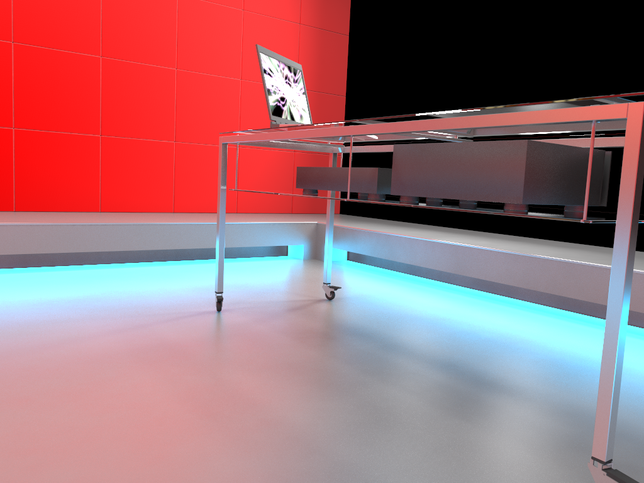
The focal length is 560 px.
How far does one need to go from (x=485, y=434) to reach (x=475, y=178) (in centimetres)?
58

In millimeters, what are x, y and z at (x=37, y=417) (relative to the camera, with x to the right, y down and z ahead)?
(-600, 372, 1176)

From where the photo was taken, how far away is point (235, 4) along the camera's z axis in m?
4.07

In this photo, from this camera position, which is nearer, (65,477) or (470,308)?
(65,477)

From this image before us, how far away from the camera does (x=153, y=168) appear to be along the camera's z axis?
3.86 meters

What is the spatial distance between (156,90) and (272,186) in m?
1.13

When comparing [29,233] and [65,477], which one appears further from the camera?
[29,233]

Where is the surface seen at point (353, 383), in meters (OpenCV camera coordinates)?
(0.08, 0.37, 1.47)

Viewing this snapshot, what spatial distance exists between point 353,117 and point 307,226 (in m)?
1.39

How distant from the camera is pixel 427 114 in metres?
1.26

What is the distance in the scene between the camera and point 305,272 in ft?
10.5

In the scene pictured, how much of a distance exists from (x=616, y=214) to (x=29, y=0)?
3419mm

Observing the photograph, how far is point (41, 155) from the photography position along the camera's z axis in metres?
3.44

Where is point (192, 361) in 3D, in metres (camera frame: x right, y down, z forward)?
(-0.37, 0.34, 1.58)

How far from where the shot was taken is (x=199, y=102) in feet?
13.1

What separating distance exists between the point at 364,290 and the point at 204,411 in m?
1.59

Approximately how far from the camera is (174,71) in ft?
12.7

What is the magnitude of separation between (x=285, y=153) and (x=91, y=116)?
1477mm

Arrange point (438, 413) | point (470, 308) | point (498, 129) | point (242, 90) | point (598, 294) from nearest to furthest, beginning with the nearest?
1. point (438, 413)
2. point (498, 129)
3. point (598, 294)
4. point (470, 308)
5. point (242, 90)

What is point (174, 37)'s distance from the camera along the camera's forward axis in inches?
151

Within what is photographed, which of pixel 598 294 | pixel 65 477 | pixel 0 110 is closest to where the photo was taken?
pixel 65 477

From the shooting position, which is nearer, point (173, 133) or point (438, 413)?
point (438, 413)

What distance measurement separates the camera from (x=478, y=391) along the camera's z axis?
4.78ft
